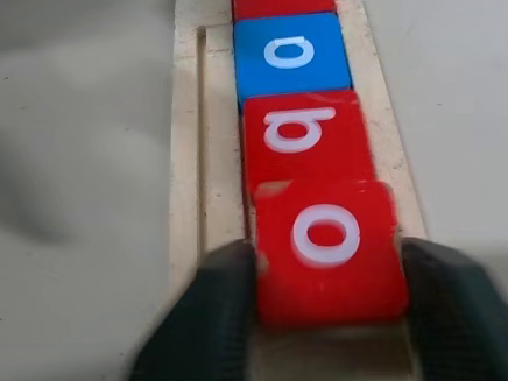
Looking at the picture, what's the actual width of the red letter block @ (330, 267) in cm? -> 2.7
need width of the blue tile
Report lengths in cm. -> 3.2
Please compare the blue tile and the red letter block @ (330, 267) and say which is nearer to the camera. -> red letter block
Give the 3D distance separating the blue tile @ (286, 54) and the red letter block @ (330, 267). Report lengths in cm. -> 7.2
